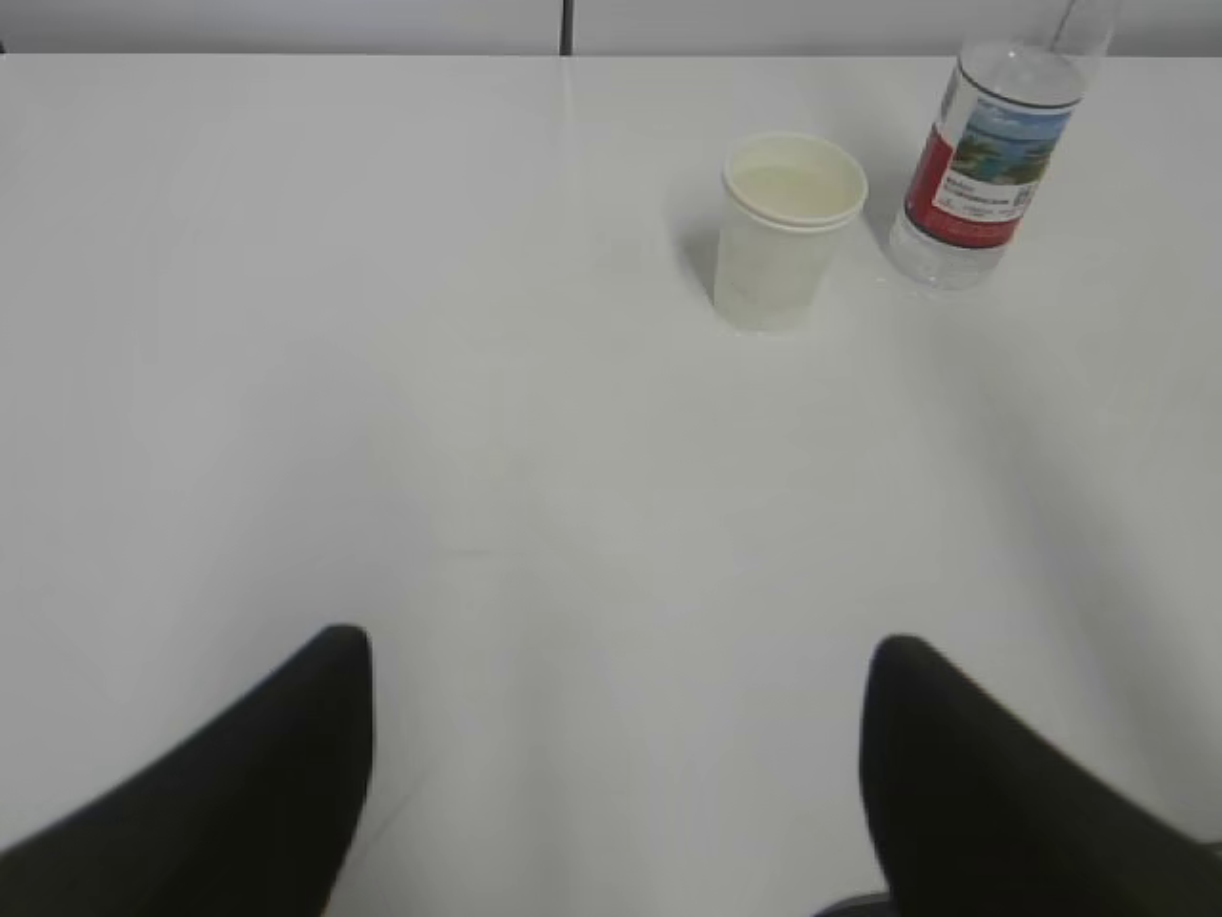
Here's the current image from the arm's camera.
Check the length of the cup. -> ~4.0 in
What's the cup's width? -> ~2.3 in
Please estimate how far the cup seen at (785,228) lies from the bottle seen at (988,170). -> ~4.7 in
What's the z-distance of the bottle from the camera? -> ~18.8 in
